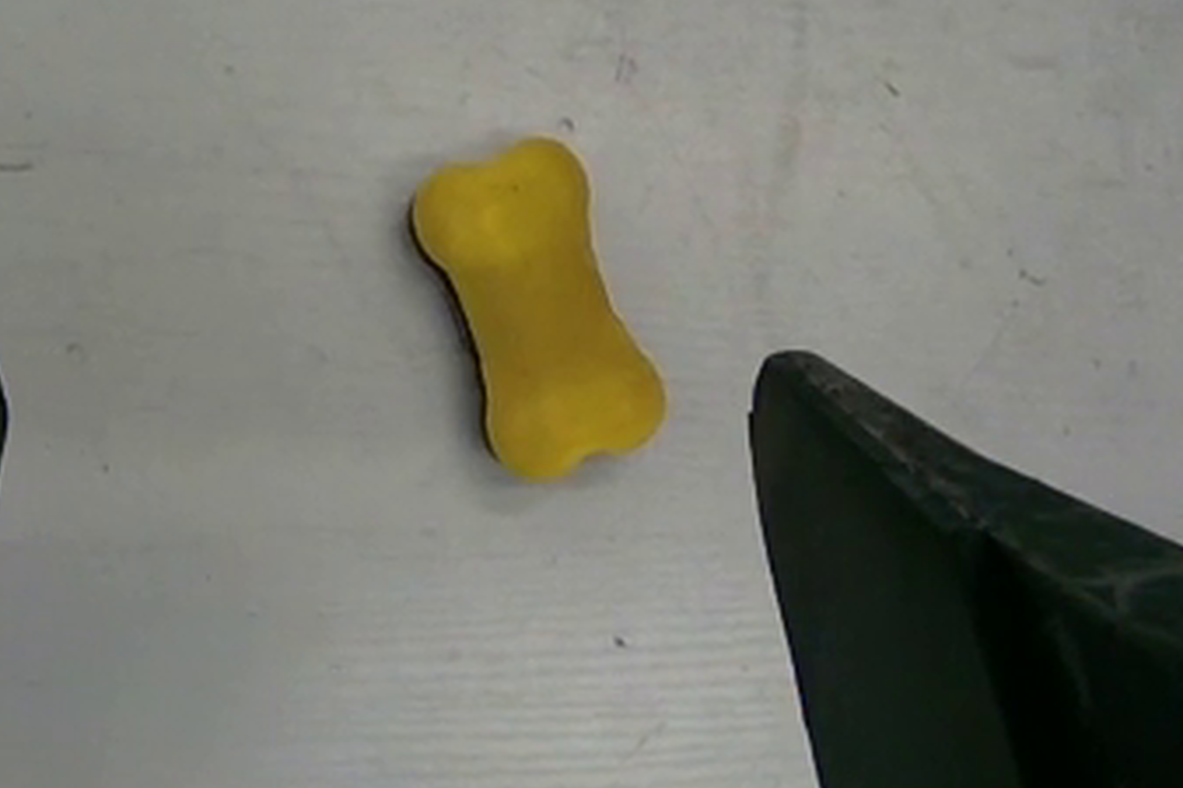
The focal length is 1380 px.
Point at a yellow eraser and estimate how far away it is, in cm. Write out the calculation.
Location: (533, 316)
Edges: (483, 159), (593, 462)
Apparent span = sqrt((593 - 483)^2 + (462 - 159)^2) = 322 px
Actual span ≈ 7.1 cm
Depth = focal length * actual span / apparent span = 1380 * 7.1 / 322 = 30.4 cm
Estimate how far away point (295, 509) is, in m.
0.311
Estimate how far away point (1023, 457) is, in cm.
32.9
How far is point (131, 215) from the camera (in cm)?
31.4
